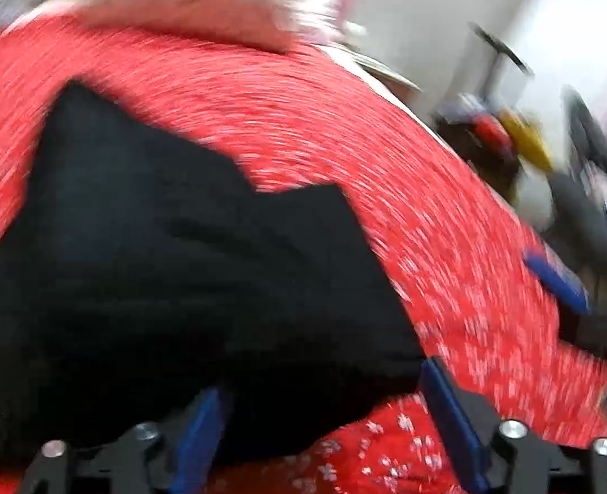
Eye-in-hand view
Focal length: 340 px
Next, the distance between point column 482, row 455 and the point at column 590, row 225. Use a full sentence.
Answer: The vector from point column 482, row 455 to the point at column 590, row 225 has a length of 126.5 cm.
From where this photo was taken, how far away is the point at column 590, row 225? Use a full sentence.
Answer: The estimated depth of the point at column 590, row 225 from the camera is 87.9 cm.
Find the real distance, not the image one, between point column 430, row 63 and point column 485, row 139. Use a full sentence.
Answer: The actual distance between point column 430, row 63 and point column 485, row 139 is close to 87.4 cm.
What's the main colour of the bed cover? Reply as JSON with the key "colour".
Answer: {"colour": "red"}
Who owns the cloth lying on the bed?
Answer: Can't tell from the photo.
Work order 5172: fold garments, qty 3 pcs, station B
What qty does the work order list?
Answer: 3 pcs
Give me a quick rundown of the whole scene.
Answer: A dark piece of fabric lies on a bed with a patterned cover, between two gripper fingers at the bottom of the frame. A pillow or cushion sits at the far end of the bed. The background on the right is blurry, with assorted items near a pale wall.
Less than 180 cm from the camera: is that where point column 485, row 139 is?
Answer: yes
